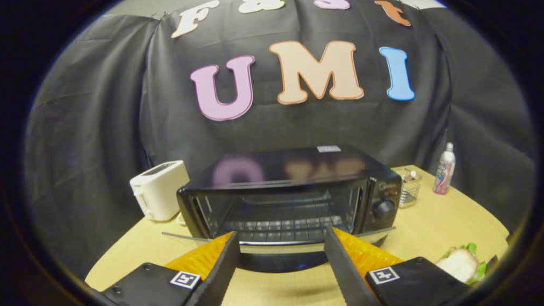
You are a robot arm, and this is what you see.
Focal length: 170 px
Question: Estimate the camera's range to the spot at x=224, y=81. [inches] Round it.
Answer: about 27 inches

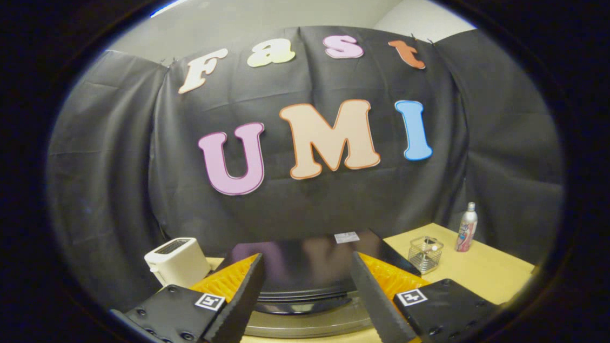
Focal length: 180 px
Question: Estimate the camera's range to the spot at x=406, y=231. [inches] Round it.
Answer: about 26 inches

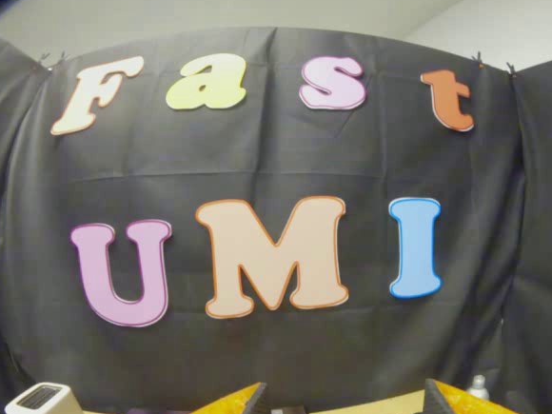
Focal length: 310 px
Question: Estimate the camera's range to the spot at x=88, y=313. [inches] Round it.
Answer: about 28 inches

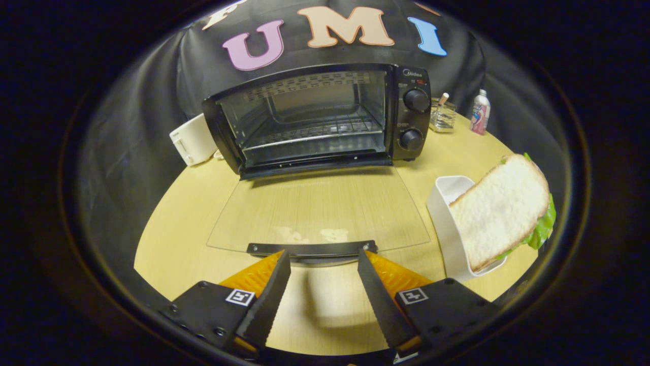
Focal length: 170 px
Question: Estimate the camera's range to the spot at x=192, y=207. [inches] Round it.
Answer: about 10 inches

